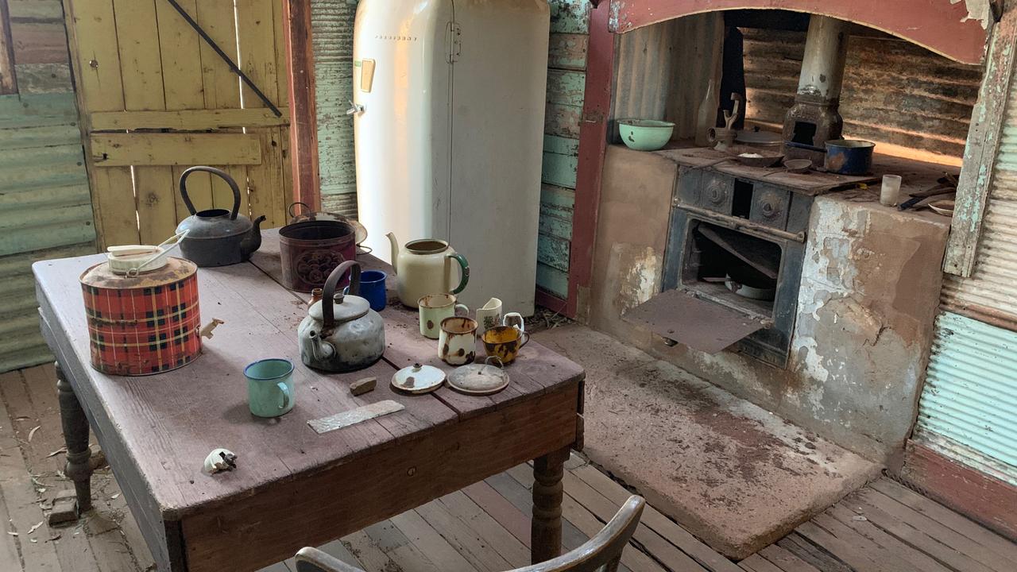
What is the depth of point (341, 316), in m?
1.97
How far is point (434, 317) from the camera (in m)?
2.21
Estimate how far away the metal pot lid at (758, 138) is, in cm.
420.3
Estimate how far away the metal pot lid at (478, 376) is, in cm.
194.7
